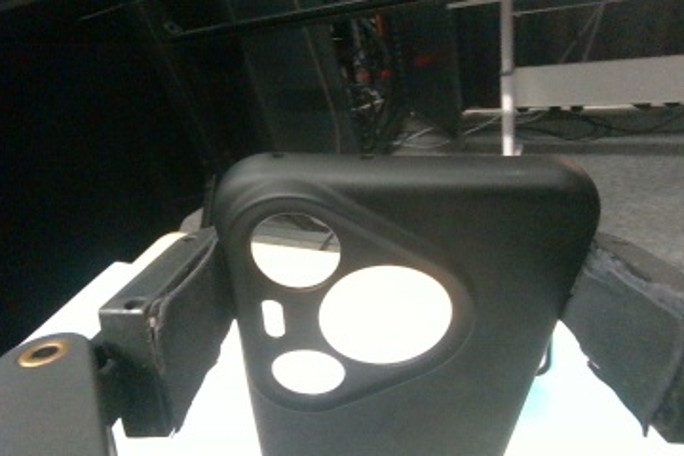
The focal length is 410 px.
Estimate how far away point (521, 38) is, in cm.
148.7
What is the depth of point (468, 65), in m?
1.836
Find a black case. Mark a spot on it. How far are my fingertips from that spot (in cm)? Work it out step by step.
Where the fingertips would meet: at (387, 251), depth ~ 11.2 cm
Black case: at (485, 221), depth ~ 8.0 cm
Forward = object depth - fingertip depth = 8.0 - 11.2 = -3.2 cm
Right of the fingertips ~ 1.6 cm
Down from the fingertips ~ -0.8 cm
Distance = sqrt(forward**2 + right**2 + down**2) = sqrt((-3.2)**2 + 1.6**2 + (-0.8)**2) = 3.7 cm
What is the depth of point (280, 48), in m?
1.381
